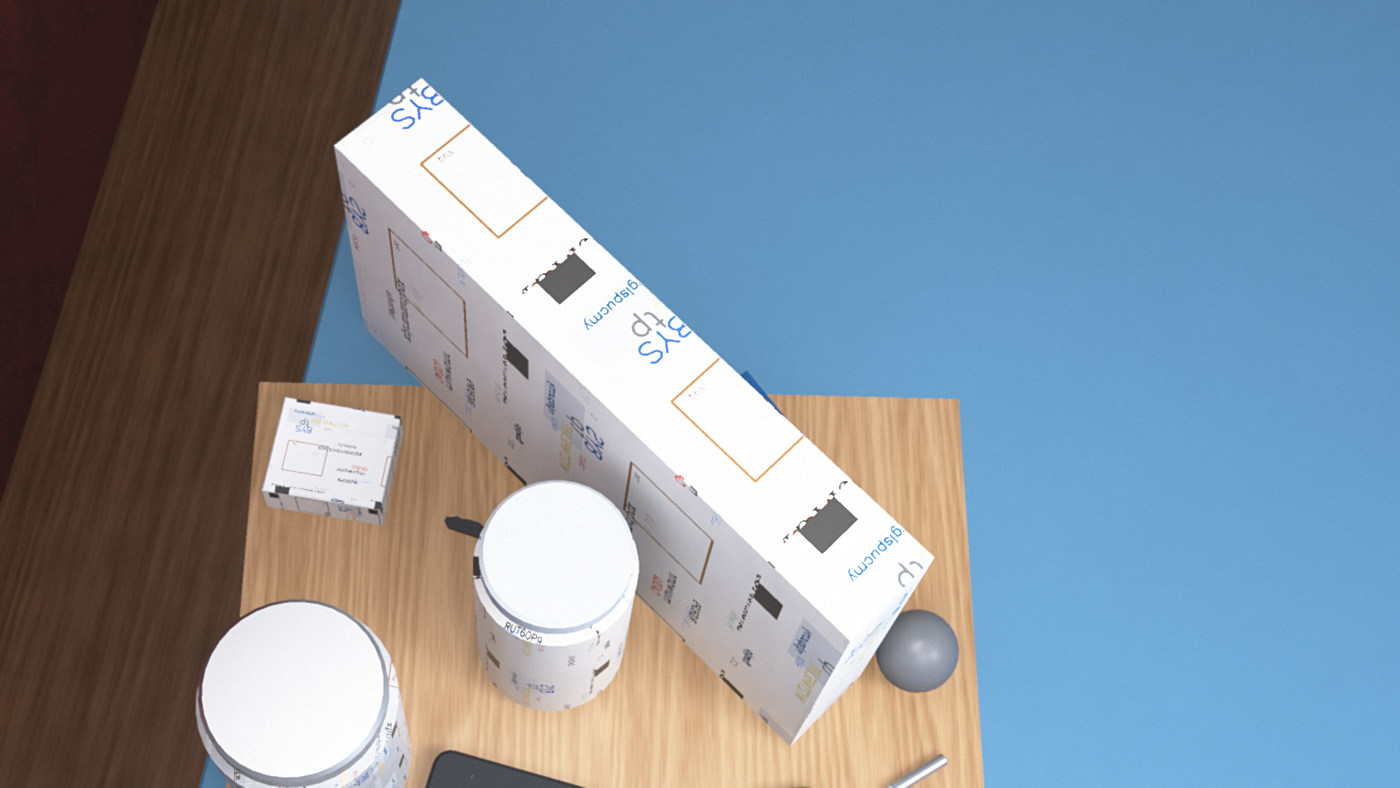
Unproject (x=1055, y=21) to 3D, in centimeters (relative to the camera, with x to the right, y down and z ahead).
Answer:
(21.6, -22.7, 120.5)

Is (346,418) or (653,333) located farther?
(346,418)

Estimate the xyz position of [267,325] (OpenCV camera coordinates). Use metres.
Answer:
(-0.395, -0.063, 1.808)

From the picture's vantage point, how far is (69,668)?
1.671 metres

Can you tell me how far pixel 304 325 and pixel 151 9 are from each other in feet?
1.200

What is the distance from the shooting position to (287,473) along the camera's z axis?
3.355 feet

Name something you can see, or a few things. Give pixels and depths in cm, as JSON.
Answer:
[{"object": "box", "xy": [333, 461], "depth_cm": 102.7}, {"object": "ball", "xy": [918, 651], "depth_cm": 99.9}]

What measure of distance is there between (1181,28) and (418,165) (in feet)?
1.762

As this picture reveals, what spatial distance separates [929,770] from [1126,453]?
0.217m

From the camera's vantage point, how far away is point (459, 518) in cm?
104.6

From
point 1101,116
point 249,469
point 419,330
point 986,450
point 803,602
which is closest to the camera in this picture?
point 803,602

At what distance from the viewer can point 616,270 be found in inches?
35.03

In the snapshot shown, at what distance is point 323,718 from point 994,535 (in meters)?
0.393

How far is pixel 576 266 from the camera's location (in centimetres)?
88.9

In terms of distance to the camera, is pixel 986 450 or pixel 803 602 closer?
pixel 803 602

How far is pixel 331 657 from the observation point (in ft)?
2.848

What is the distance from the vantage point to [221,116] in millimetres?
1887

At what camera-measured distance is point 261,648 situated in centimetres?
86.7
